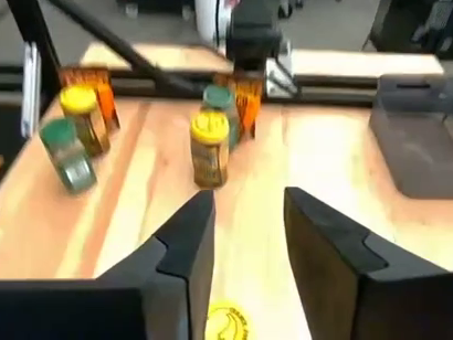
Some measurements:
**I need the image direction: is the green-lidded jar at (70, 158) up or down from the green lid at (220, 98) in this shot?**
down

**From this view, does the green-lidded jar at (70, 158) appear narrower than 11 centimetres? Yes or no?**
Yes

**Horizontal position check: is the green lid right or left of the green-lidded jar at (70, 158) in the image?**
right

